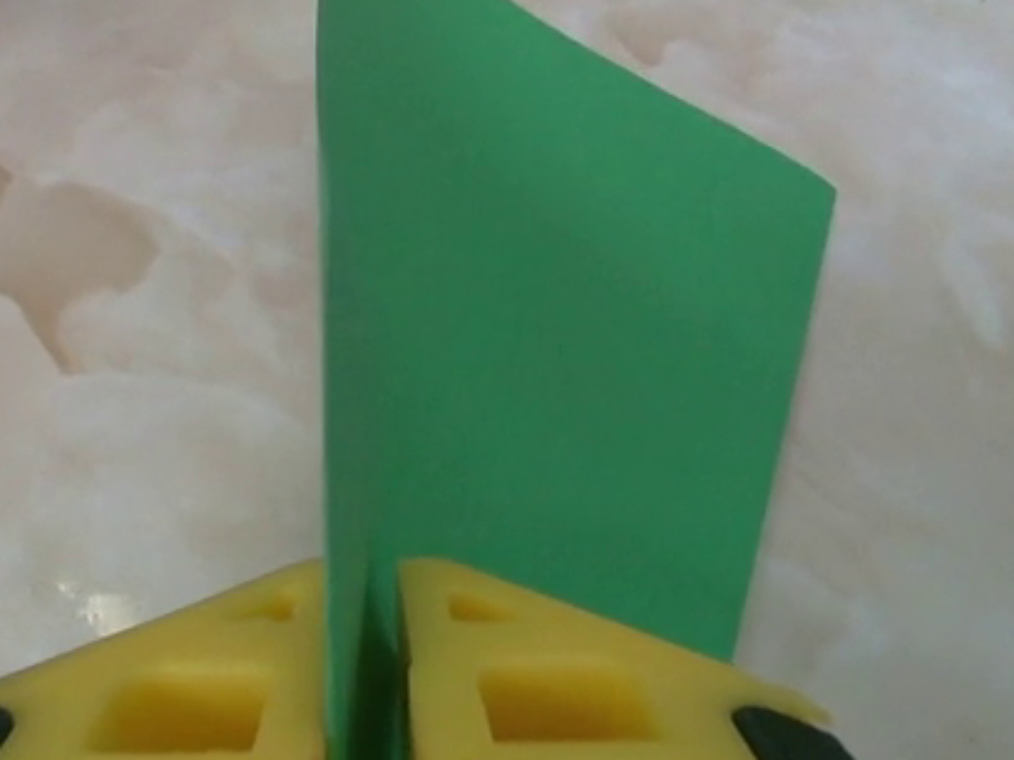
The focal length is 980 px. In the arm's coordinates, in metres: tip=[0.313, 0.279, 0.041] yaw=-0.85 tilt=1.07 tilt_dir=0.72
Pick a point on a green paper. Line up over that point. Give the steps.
Green paper: pixel (575, 264)
Spot straight below the gripper: (377, 675)
Offset right in the picture ~ 0.031 m
Offset up in the picture ~ 0.058 m
Picture right, in the arm's axes = (cos(yaw), sin(yaw)) = (cos(-0.85), sin(-0.85)) = (0.660, -0.751)
Picture up, in the arm's axes = (-sin(yaw), cos(yaw)) = (0.751, 0.660)
Move = offset right * picture right + offset up * picture up = 0.031 * (0.660, -0.751) + 0.058 * (0.751, 0.660) = (0.064, 0.015) m
New position = tip + move = (0.313, 0.279) + (0.064, 0.015) = (0.377, 0.294) m
Distance to move = sqrt(0.064**2 + 0.015**2) = 0.066 m
Lined up to begin with (within 0.02 m)? 0.066 >= 0.02, so no
